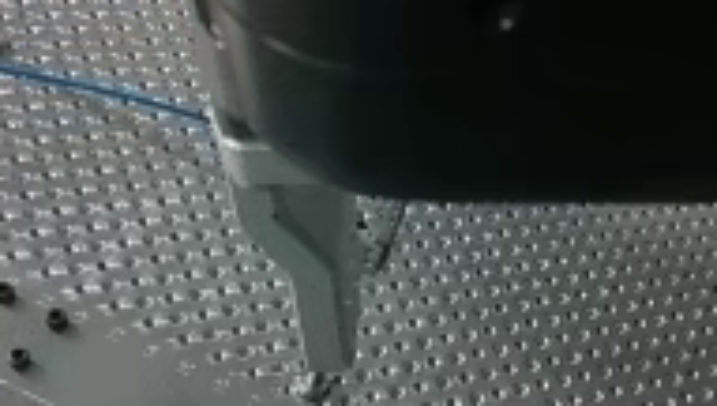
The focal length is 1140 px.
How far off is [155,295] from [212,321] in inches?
1.32

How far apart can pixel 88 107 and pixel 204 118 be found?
2.69 inches

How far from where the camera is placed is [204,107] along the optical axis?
0.732m

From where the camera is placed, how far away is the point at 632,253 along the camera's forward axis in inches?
28.46

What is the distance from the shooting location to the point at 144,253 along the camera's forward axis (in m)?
0.637

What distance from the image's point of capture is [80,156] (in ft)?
2.229

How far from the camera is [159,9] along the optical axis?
2.597ft

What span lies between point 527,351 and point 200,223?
0.200 meters

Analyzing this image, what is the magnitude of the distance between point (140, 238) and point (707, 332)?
343 millimetres

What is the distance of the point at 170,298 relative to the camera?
61.8 cm

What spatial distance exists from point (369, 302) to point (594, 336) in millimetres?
137

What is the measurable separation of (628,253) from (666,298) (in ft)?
0.132

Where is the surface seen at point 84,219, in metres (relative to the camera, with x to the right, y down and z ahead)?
(-0.150, 0.010, 0.645)

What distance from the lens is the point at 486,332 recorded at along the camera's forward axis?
64.9 centimetres

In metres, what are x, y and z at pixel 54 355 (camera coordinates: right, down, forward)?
(-0.149, 0.076, 0.578)

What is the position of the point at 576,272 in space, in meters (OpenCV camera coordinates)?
(0.135, 0.043, 0.701)

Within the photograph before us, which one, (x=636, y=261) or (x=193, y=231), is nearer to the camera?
(x=193, y=231)

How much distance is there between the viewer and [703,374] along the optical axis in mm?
661

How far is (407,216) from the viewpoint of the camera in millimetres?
702
